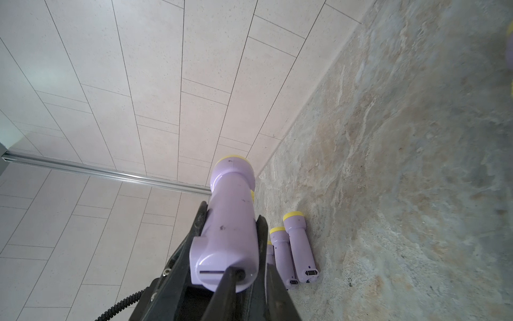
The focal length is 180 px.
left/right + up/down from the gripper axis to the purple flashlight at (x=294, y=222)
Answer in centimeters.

9.5 right, then 17.2 down

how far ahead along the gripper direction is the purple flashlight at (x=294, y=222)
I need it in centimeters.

23.1

